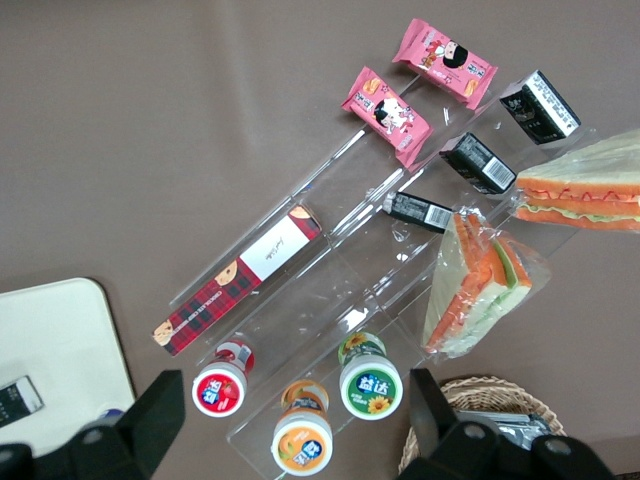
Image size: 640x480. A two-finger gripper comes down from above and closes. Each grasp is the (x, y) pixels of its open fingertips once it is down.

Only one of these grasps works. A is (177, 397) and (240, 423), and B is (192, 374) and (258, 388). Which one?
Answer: B

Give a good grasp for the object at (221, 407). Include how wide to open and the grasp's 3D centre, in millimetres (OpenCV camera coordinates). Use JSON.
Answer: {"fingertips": [[193, 364], [255, 393]], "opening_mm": 76, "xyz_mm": [-111, 154, 427]}

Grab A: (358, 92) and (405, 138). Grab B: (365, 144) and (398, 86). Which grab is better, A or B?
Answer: B

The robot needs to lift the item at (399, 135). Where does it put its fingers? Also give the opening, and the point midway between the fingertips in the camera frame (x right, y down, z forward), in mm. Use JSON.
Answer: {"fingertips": [[366, 146], [407, 94]], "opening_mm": 84, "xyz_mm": [80, -155, 498]}

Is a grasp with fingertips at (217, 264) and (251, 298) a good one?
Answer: Yes

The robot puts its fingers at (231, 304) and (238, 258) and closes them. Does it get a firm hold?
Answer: No

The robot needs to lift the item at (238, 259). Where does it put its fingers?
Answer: [[222, 257], [257, 295]]

